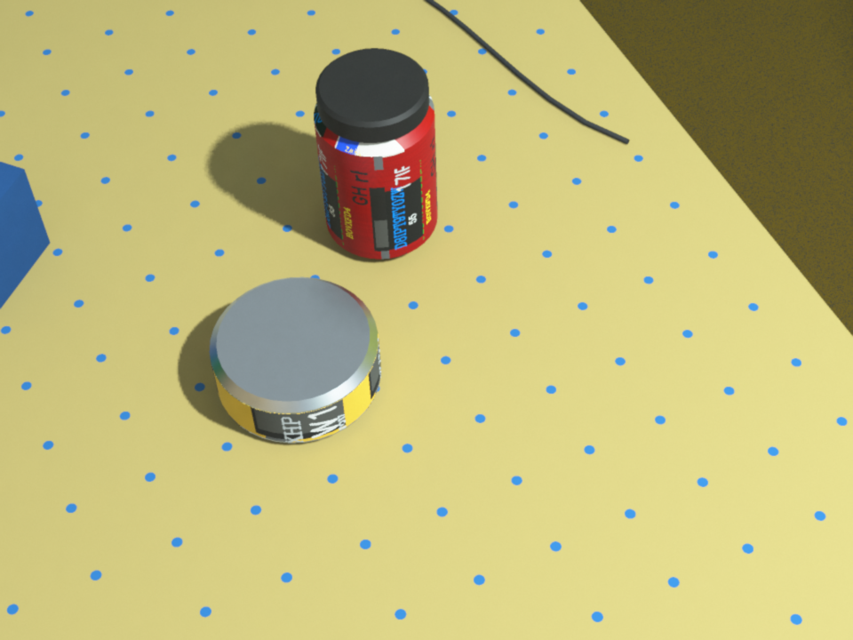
The 3D distance between the jar near (377,152) and the can near (296,359) comes to 11.2cm.
From the viewpoint of this photo, the jar near (377,152) is 74.1cm away.
The surface at (425,452) and the surface at (40,255) sit about 25.2cm from each other.
The z-distance from the camera to the surface at (390,249) is 80.0cm.
The nearer to the camera, of the surface at (425,452) and the surface at (308,140), is the surface at (425,452).
The distance between the lens and the can near (296,359) is 73.0cm.
The depth of the surface at (363,243) is 79.7cm.
